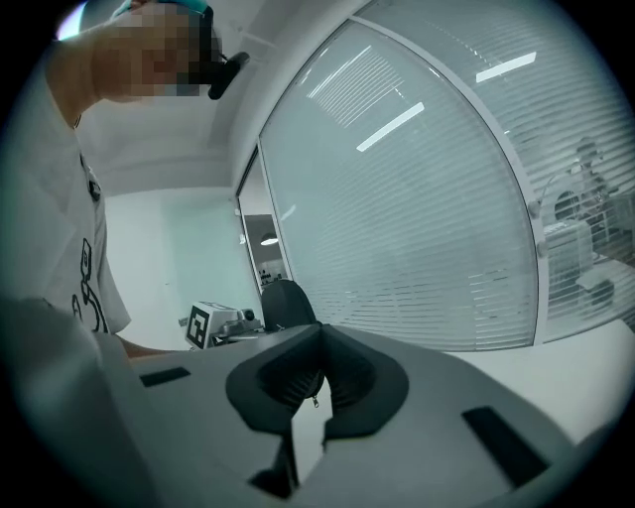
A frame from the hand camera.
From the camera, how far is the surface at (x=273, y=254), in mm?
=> 2441 millimetres
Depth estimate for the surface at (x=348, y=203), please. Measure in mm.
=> 565 millimetres
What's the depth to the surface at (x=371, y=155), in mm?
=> 454 millimetres
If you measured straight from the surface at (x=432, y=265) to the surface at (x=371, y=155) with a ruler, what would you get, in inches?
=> 16 inches
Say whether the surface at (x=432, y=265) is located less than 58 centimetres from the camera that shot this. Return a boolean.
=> true
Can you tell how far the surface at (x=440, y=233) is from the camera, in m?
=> 0.36 metres
